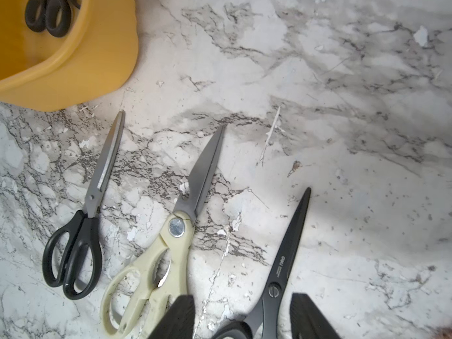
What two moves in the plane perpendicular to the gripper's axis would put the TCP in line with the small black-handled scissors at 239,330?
right 3 mm and down 73 mm
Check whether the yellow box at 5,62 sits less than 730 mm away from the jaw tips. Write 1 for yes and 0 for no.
1
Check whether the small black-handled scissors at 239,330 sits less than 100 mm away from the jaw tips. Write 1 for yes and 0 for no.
1
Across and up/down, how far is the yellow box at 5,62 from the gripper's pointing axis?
left 228 mm and up 92 mm
